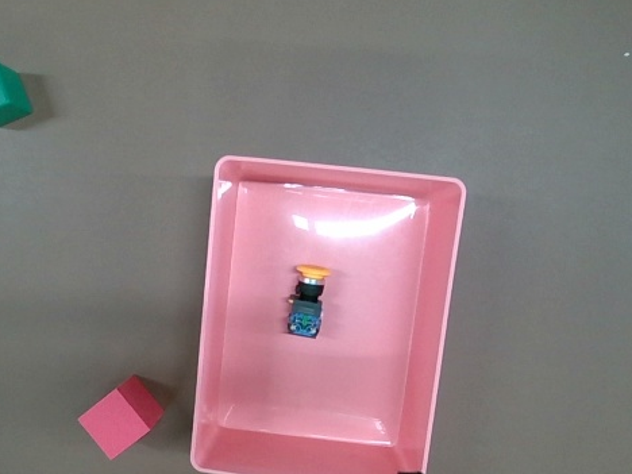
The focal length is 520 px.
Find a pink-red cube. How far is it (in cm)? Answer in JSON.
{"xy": [122, 417], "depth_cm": 57.8}
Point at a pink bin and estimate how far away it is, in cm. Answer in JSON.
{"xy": [330, 411], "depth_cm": 62.6}
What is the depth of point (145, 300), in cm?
62.3
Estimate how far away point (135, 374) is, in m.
0.635
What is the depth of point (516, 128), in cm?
57.4
